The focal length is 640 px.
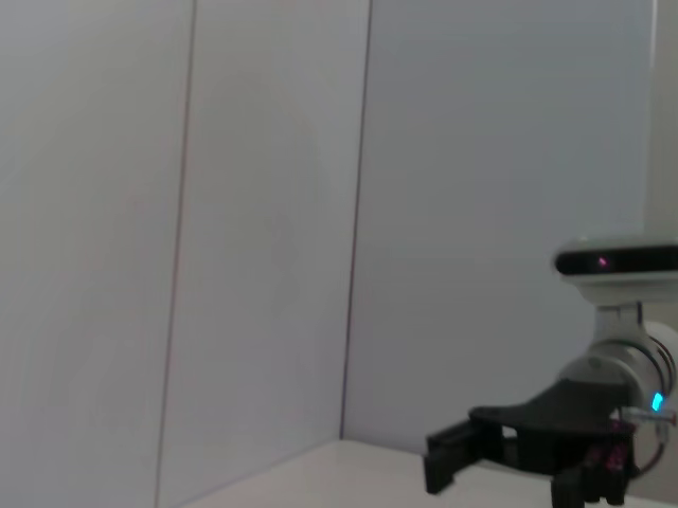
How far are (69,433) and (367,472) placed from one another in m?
0.39

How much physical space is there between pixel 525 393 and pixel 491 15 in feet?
1.66

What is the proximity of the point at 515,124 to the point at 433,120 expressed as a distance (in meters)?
0.11

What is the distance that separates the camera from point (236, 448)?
28.18 inches

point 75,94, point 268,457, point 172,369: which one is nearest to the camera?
point 75,94

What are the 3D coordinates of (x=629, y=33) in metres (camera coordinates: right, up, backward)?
(0.368, 0.277, -0.805)

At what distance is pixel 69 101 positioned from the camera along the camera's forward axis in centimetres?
49.7

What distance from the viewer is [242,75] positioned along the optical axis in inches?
27.23

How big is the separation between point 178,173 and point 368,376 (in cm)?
45.3

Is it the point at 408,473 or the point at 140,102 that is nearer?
the point at 140,102

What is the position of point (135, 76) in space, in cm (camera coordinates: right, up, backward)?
(-16.8, 15.4, -55.5)

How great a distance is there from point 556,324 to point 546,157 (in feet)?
0.71

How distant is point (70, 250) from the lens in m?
0.50

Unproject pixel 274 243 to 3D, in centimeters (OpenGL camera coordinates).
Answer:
(-6.8, 1.5, -76.3)

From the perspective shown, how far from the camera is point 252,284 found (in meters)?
0.72

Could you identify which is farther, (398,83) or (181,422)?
(398,83)

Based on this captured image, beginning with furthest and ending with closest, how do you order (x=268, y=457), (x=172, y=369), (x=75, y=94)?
(x=268, y=457)
(x=172, y=369)
(x=75, y=94)

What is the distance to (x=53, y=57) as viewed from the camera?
48.3 cm

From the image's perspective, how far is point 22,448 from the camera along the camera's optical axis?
48.1cm

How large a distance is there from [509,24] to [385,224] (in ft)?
1.03

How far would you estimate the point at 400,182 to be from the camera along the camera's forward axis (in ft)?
3.02

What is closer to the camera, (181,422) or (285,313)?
(181,422)

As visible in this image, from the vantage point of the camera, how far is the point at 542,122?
0.84 metres
